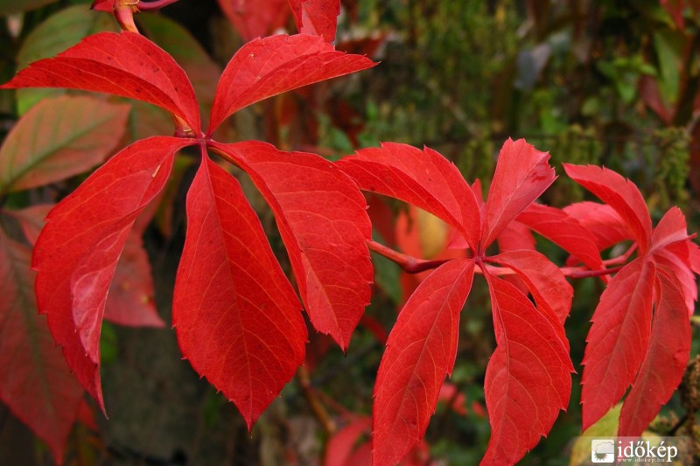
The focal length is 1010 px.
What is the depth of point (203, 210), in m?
0.36
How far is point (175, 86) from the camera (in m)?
0.36
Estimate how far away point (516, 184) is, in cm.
38.3
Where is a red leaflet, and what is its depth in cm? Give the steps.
Position in the image: (235, 298)
Edges: (204, 156), (259, 413)
Apparent size = √((259 - 204)² + (413 - 156)²) = 263 px
Real size ≈ 9.3 cm
Depth = focal length × real size / apparent size = 1010 × 9.3 / 263 = 35.7 cm
